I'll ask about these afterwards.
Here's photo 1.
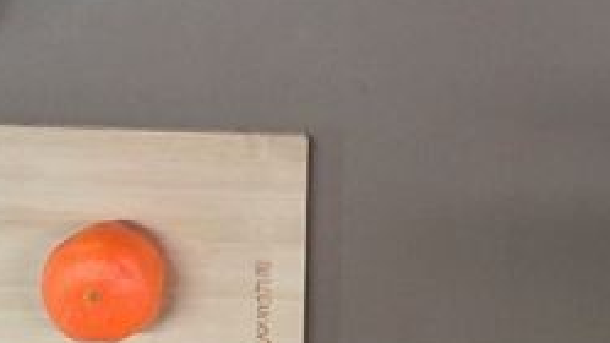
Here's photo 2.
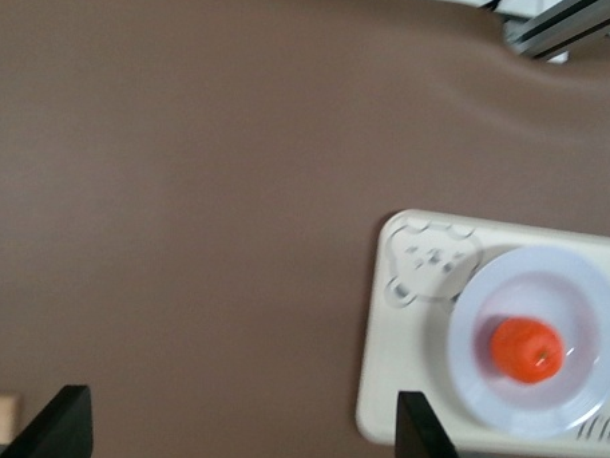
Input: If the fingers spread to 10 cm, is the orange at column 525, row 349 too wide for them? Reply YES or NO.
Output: NO
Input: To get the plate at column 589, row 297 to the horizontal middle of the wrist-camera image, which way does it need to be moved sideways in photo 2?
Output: Left
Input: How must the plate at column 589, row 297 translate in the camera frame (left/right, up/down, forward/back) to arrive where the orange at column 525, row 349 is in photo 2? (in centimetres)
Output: 10.6 cm to the left / 4.8 cm down / 5.7 cm back
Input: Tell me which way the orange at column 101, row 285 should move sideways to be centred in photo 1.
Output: Right
